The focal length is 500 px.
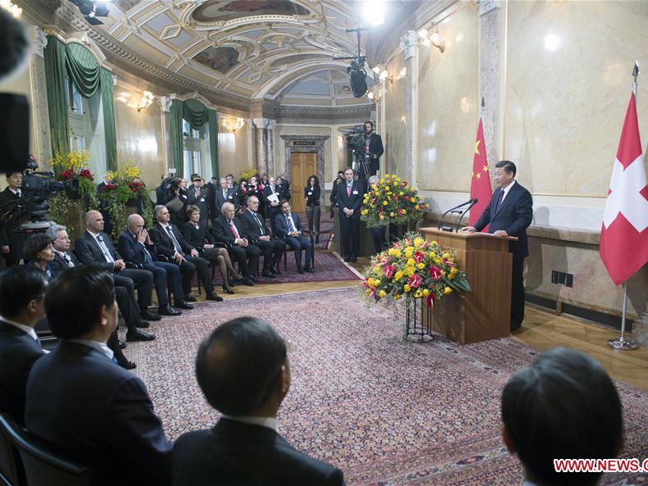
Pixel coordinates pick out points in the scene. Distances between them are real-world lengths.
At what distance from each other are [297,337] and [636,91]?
3367mm

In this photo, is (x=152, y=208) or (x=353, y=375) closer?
(x=353, y=375)

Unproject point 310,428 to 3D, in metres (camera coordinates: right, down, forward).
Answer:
(-0.07, 1.02, 2.76)

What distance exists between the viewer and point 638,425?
2.69m

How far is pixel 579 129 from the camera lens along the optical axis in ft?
15.3

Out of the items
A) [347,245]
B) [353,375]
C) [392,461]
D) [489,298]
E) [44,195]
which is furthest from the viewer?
[347,245]

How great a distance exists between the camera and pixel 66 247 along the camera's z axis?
412cm

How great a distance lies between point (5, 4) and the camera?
5231 millimetres

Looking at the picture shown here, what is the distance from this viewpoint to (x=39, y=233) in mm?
4101

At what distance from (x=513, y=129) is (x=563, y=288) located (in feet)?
5.80

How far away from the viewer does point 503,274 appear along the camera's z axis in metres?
4.13

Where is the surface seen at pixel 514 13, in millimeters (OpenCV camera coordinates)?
(2001, -2405, 5294)

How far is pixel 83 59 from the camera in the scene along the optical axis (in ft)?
26.9

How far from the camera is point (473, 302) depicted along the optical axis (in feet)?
13.3

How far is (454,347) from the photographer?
399cm

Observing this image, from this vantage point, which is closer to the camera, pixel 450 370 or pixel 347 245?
pixel 450 370

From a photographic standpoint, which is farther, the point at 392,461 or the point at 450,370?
the point at 450,370

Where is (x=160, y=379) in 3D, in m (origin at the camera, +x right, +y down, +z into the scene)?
(-1.14, 0.95, 3.49)

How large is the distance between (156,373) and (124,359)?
284 mm

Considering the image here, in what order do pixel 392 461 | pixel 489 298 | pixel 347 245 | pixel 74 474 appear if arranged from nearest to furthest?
pixel 74 474
pixel 392 461
pixel 489 298
pixel 347 245

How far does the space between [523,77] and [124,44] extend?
316 inches

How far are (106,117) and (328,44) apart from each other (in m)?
6.70

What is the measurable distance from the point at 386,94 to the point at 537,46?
474 centimetres
